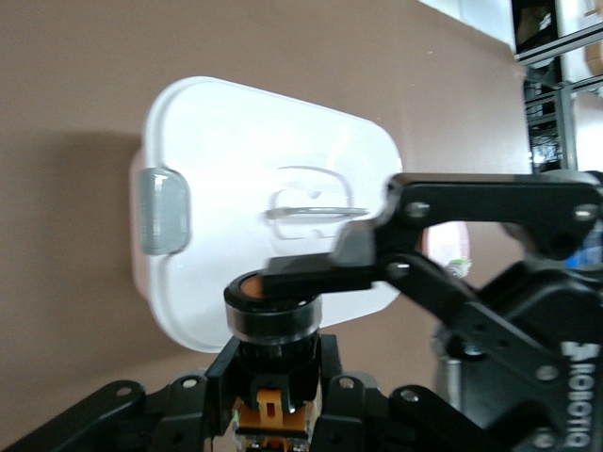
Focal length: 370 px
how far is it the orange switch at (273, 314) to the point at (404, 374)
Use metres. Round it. around 0.69 metres
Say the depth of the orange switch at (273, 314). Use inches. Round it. around 4 inches
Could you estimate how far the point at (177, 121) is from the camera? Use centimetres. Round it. around 28 centimetres
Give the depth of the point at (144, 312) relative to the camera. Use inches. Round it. around 16 inches
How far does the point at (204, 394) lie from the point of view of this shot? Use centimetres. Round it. around 11 centimetres
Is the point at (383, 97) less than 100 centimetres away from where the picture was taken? yes
